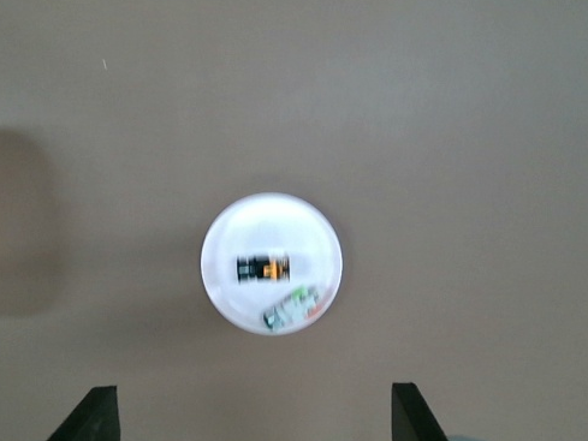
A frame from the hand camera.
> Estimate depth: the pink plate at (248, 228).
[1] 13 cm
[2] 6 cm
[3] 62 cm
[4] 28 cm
[3] 62 cm
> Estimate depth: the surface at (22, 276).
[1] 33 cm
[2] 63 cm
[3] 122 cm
[2] 63 cm
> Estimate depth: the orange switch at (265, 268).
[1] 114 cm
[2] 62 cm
[2] 62 cm
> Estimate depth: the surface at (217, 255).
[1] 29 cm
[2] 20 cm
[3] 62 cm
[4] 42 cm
[3] 62 cm
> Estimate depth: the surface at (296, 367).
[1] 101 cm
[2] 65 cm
[2] 65 cm
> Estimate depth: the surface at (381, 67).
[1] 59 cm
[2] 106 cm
[1] 59 cm
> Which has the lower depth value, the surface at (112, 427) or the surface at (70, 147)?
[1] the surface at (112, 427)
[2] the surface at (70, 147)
[1] the surface at (112, 427)
